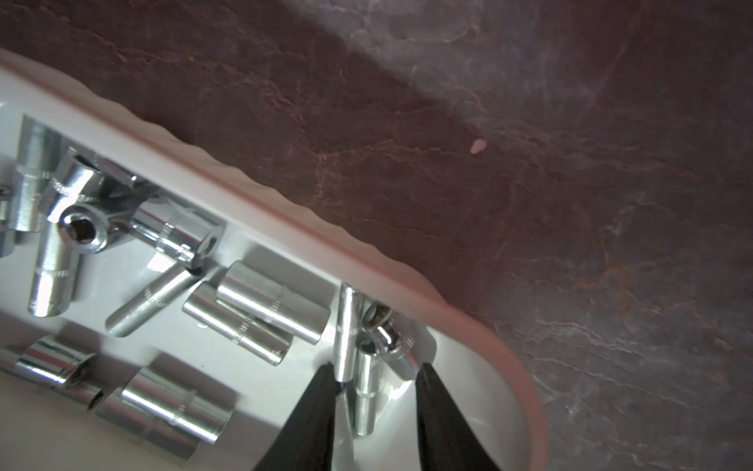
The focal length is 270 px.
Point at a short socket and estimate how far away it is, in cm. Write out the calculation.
Pixel: (262, 339)
Edges: (190, 294), (285, 353)
Span in the image = sqrt((285 - 190)^2 + (353 - 294)^2) = 112 px
Actual span ≈ 4.9 cm
Distance from the camera = focal length * actual span / span in the image = 270 * 4.9 / 112 = 11.8 cm
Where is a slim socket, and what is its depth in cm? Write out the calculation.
Pixel: (247, 290)
Edges: (222, 277), (324, 327)
Span in the image = sqrt((324 - 222)^2 + (327 - 277)^2) = 114 px
Actual span ≈ 5.0 cm
Distance from the camera = focal length * actual span / span in the image = 270 * 5.0 / 114 = 11.8 cm
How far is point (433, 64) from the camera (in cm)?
11.0
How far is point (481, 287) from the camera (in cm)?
13.3
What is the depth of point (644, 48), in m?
0.113
